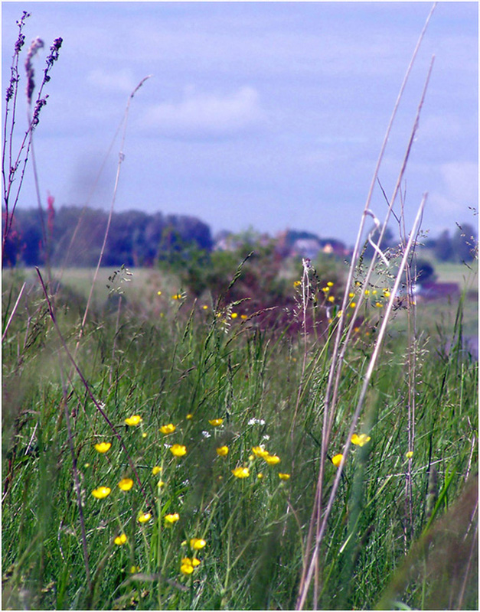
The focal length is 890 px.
Operator: How much jaw opening does the thin stem at <88, 389> require? I need it in inches.
Robot: 0.1 inches
Operator: Give me the range from the camera to the thin stem at <88, 389>. I need it in inches.
Robot: 41.1 inches
